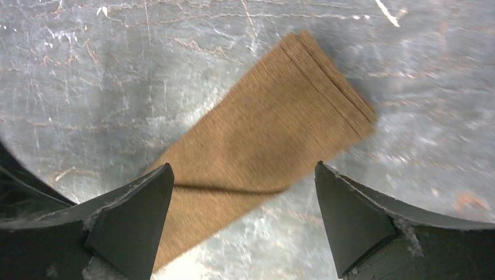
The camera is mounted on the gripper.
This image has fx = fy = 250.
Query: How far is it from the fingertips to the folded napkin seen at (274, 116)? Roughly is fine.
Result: 6 cm.
